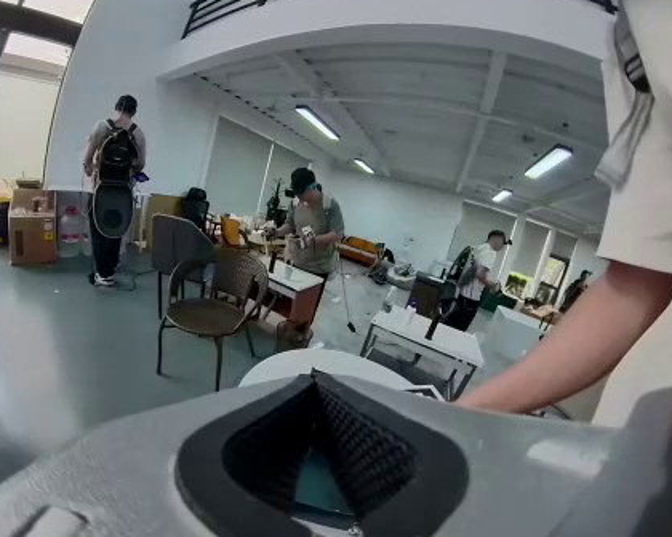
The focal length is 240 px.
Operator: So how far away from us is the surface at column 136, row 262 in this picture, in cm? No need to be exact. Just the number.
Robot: 236
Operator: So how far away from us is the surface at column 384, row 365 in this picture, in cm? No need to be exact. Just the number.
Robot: 169
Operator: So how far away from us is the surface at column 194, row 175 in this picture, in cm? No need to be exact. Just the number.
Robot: 361
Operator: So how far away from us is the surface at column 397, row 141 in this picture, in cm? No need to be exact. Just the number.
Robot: 421
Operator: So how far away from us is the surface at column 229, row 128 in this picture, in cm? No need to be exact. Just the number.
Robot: 391
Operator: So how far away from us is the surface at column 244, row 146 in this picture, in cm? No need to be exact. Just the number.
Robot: 438
